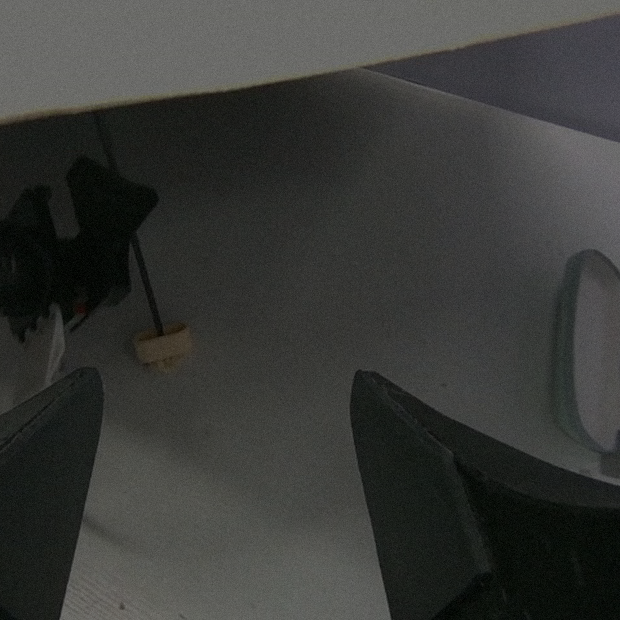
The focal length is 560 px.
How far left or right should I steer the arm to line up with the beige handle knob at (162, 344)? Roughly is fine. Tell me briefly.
Approximately 0.07 metres to the left.
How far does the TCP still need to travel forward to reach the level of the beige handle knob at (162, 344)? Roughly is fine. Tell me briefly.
0.25 metres more.
